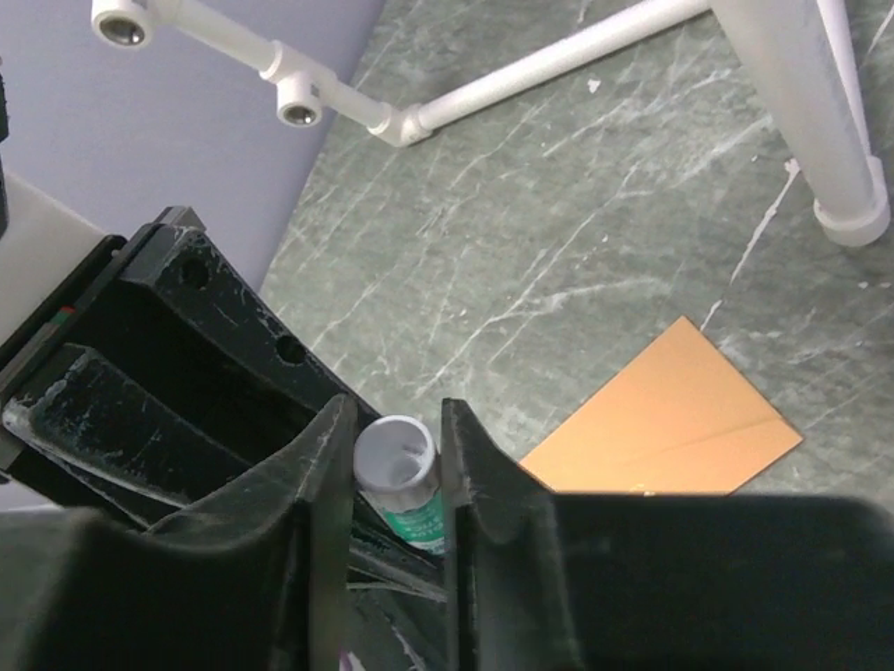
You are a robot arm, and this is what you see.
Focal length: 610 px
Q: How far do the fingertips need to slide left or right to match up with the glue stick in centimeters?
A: left: 0.2cm
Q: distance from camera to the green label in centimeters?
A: 14.8cm
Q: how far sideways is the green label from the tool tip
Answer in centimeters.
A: right: 0.4cm
